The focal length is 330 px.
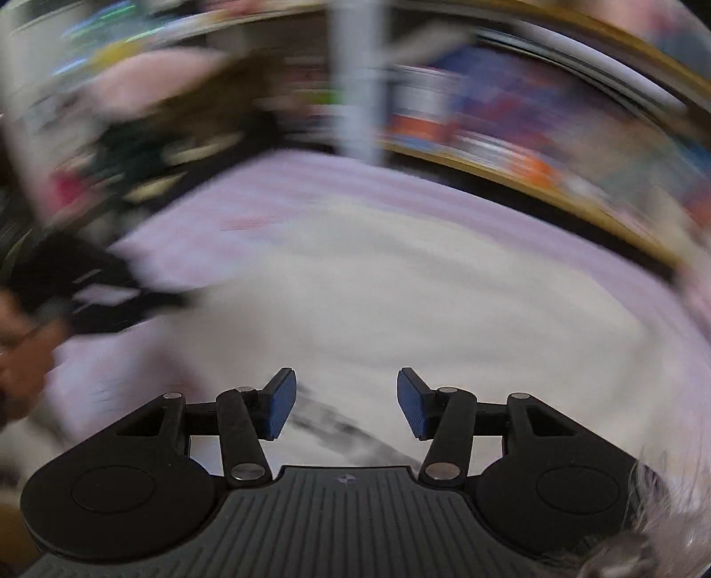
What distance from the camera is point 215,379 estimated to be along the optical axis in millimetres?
269

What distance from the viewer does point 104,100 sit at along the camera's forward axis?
1.746ft

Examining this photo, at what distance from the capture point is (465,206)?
46.0cm

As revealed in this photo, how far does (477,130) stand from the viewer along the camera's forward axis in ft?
1.621

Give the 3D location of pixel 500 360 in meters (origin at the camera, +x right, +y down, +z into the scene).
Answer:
(0.142, 0.057, 0.272)

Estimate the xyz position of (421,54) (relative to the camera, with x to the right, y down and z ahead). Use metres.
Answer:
(0.132, -0.401, 0.437)

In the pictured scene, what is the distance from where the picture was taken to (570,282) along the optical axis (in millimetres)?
327

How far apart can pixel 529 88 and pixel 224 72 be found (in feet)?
1.744

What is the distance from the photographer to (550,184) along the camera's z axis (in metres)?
0.440

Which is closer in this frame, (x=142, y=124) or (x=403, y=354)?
(x=403, y=354)

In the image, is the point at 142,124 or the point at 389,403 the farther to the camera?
the point at 142,124

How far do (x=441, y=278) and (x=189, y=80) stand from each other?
654 millimetres

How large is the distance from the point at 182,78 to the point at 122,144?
0.197 m

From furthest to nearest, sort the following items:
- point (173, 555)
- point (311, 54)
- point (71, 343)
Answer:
point (311, 54), point (71, 343), point (173, 555)

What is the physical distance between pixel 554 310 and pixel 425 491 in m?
0.333

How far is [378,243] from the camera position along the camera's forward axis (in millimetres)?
393

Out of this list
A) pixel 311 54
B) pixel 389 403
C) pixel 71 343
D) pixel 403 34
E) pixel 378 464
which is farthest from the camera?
pixel 311 54

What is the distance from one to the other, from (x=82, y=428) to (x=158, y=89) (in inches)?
26.17

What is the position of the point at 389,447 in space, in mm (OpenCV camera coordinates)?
(35, 111, 225)

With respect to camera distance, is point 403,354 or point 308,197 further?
point 308,197

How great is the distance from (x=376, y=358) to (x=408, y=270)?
0.392 feet

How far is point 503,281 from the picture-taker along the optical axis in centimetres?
34.1

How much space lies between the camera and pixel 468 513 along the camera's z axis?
46mm
